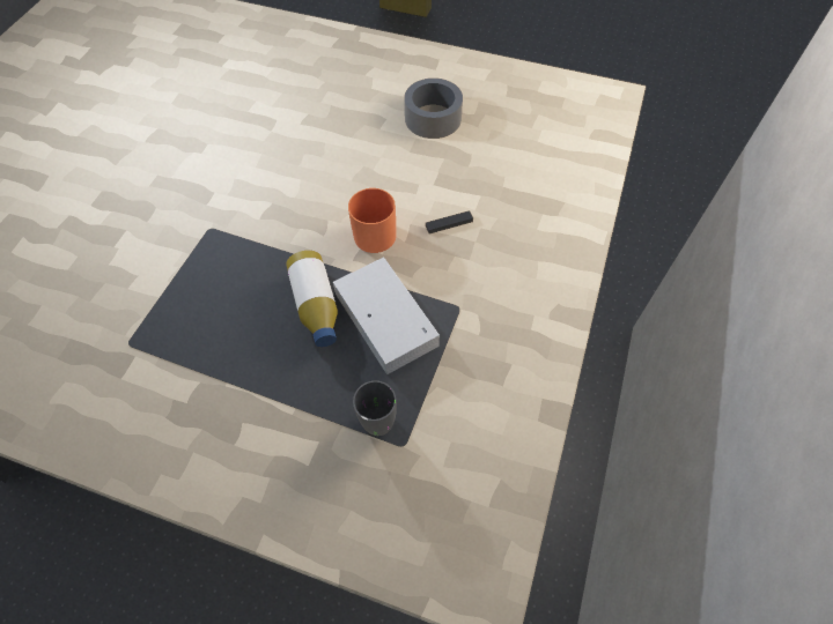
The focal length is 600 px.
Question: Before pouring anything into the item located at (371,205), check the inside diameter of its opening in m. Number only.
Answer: 0.068

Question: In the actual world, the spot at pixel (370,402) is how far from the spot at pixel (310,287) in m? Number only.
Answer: 0.187

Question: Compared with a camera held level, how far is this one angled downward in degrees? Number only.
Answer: 59

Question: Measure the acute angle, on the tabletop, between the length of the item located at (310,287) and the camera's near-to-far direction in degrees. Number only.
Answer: 17

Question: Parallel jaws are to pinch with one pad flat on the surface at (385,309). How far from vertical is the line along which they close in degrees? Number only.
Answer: 0

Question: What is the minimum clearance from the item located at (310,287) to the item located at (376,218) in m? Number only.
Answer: 0.063

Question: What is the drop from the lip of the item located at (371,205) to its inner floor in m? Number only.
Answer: 0.070

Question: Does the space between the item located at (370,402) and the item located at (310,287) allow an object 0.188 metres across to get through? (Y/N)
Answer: N

